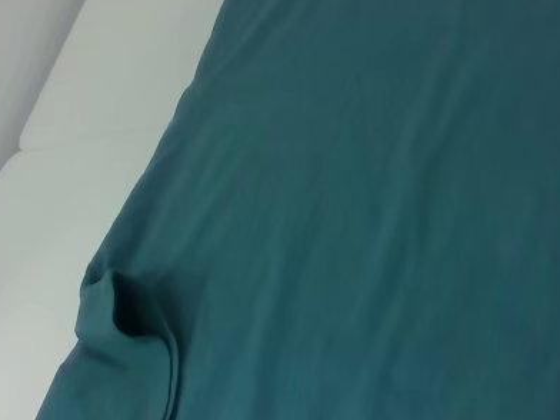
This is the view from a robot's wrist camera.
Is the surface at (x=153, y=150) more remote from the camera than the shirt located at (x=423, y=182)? yes
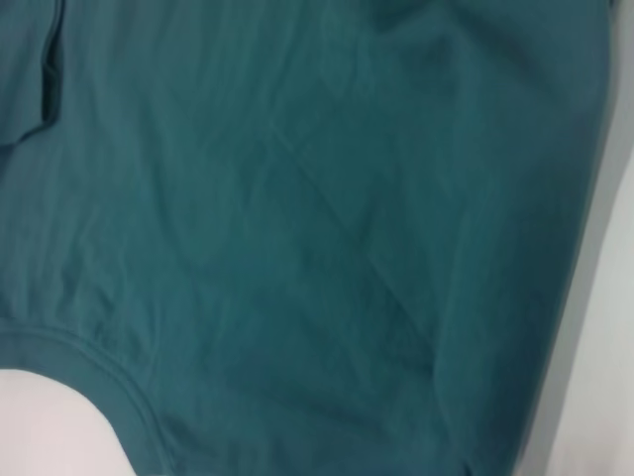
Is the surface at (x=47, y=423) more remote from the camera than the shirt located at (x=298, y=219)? yes
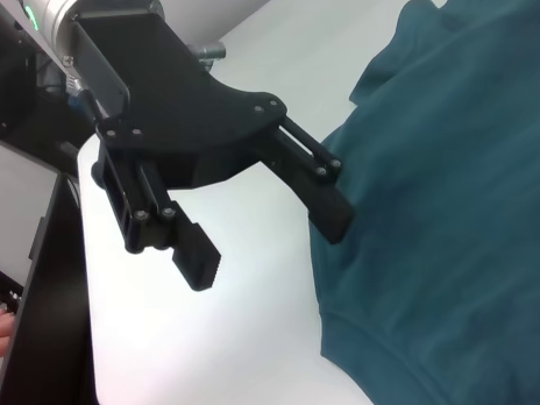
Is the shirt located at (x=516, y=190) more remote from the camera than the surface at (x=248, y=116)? yes
